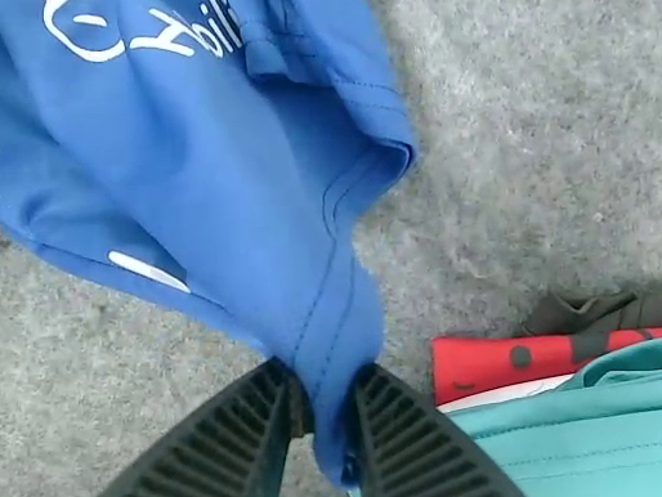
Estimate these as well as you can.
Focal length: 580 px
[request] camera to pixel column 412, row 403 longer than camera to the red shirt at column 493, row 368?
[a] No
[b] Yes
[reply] [a]
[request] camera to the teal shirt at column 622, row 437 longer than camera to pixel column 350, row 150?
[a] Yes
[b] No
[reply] [b]
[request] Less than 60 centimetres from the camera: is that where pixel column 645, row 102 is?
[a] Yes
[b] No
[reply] [a]
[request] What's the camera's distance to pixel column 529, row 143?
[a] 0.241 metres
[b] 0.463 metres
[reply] [a]
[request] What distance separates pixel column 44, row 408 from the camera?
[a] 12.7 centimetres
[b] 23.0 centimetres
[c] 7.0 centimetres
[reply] [b]
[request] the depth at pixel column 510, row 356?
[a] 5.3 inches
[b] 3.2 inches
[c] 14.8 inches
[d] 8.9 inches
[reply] [d]
